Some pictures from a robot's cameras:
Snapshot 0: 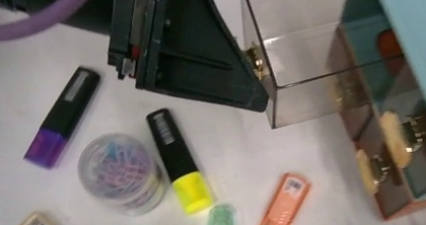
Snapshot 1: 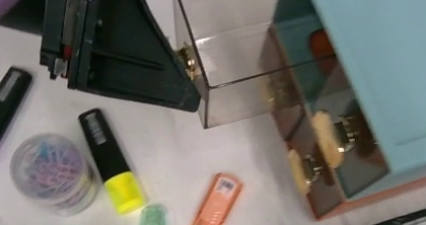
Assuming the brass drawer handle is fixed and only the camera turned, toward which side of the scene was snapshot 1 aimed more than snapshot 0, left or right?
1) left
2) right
2) right

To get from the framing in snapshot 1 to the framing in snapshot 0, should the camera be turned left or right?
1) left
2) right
1) left

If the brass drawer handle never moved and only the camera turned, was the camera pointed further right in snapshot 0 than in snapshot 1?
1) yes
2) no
2) no

